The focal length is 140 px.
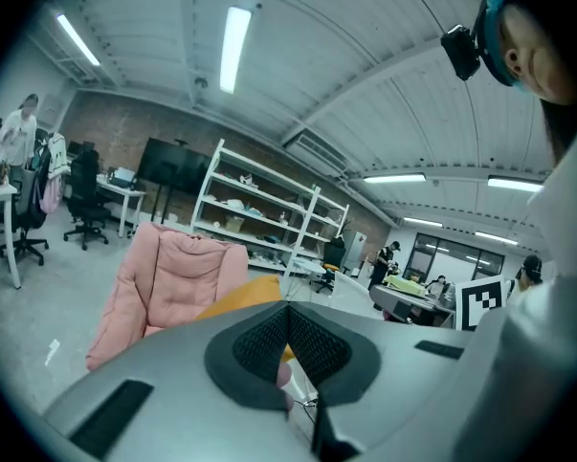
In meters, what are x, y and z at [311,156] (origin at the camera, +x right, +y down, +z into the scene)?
(0.483, -1.564, 2.807)

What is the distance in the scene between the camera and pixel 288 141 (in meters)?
2.878

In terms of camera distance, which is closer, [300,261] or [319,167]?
[300,261]

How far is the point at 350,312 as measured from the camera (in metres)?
1.072

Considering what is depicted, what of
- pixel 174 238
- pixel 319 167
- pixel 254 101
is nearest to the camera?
pixel 174 238

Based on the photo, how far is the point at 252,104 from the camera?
2070 millimetres

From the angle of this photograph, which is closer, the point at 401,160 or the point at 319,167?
the point at 401,160

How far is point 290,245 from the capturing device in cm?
320.3

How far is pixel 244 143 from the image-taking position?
2.677 metres

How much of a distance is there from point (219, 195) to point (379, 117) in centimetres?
301.8

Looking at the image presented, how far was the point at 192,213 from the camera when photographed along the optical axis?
252.3 cm

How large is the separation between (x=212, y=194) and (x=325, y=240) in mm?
2622

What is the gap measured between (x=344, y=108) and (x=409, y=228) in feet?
17.787

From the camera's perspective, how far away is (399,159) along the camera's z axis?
213.3cm

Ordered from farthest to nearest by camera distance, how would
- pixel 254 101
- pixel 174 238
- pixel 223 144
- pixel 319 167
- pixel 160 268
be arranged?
1. pixel 319 167
2. pixel 223 144
3. pixel 254 101
4. pixel 174 238
5. pixel 160 268

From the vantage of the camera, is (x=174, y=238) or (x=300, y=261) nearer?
(x=174, y=238)

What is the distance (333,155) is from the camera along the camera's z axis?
2683 millimetres

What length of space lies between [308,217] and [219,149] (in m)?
2.040

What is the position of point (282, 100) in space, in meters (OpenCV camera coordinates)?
(-0.087, -2.067, 1.827)

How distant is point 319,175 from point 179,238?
11.144 ft

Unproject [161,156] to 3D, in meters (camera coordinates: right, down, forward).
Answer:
(-2.099, -1.231, 1.758)

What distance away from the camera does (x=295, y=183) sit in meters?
2.642

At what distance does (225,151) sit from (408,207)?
4993 millimetres
